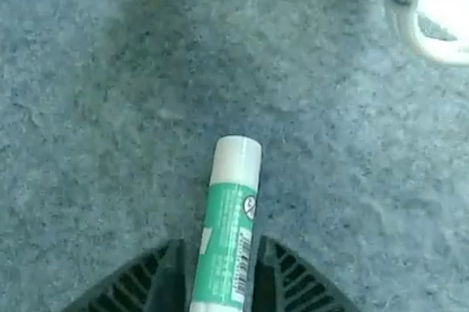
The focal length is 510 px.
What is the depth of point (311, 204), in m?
0.210
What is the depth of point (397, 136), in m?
0.217
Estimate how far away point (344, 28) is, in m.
0.252
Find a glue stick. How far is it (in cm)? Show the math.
Location: (227, 235)
Edges: (200, 236), (251, 242)
Apparent size = sqrt((251 - 200)^2 + (242 - 236)^2) = 51 px
Actual size: about 2.0 cm
Depth = focal length * actual size / apparent size = 510 * 2.0 / 51 = 20.0 cm
